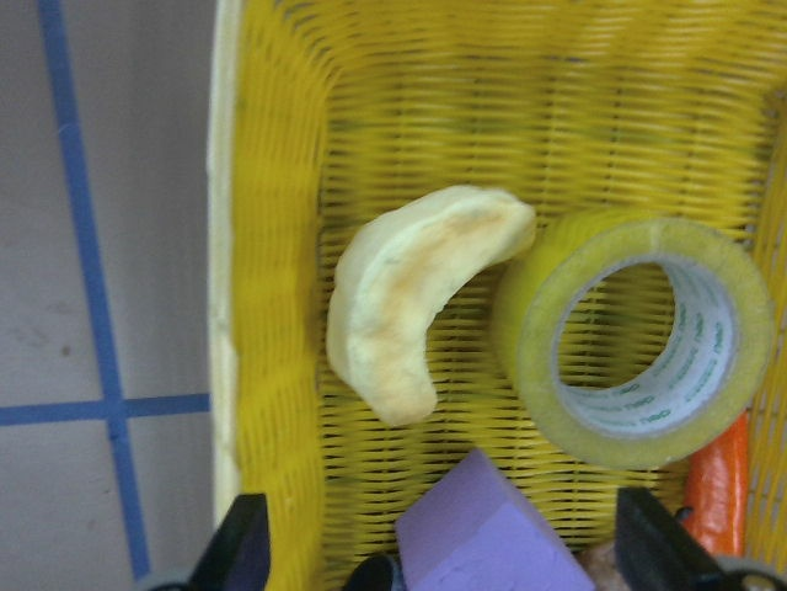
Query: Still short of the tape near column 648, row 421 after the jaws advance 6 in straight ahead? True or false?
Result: False.
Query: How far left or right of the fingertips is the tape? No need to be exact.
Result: 4 in to the right.
